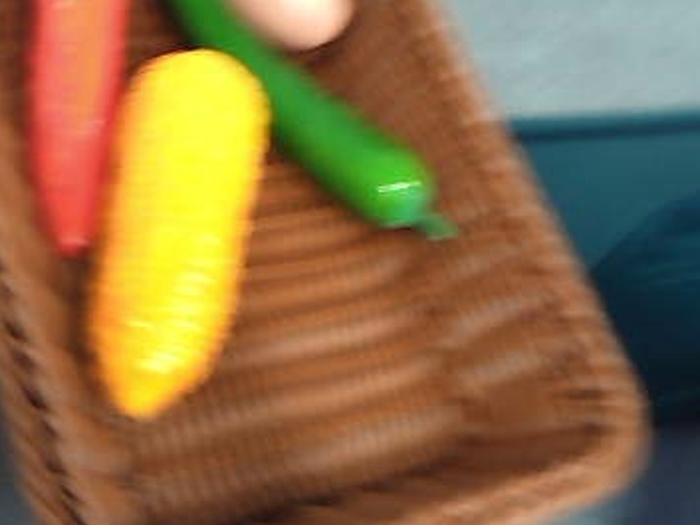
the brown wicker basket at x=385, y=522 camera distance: 26.9 centimetres
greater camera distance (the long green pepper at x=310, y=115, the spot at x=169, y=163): the long green pepper at x=310, y=115
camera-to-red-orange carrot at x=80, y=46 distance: 33.0 centimetres
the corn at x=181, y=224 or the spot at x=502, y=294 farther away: the spot at x=502, y=294
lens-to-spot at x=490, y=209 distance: 34.9 centimetres
